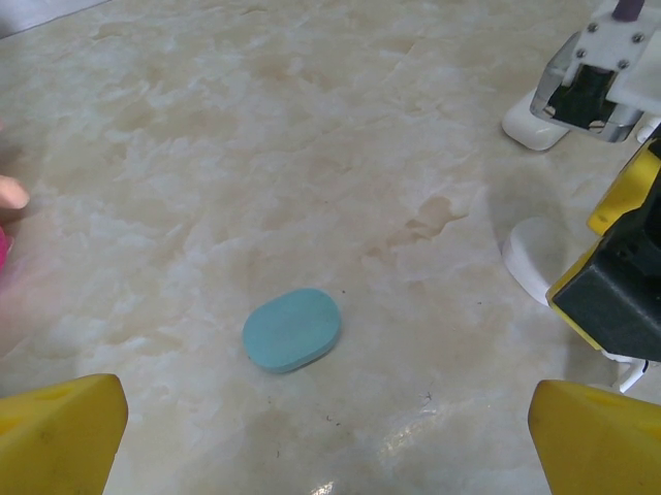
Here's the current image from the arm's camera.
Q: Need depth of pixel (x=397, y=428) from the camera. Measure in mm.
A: 231 millimetres
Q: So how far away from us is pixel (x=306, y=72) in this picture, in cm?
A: 37.9 centimetres
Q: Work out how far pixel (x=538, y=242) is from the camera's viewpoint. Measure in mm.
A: 268 millimetres
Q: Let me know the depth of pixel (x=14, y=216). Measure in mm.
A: 321 millimetres
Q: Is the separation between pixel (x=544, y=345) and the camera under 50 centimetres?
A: yes
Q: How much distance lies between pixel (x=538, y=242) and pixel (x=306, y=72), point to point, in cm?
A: 25.2 centimetres
